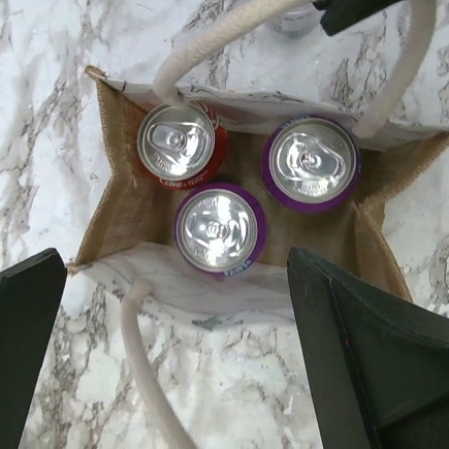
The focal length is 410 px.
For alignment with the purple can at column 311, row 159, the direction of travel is right.
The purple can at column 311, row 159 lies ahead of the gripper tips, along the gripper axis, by 10.6cm.
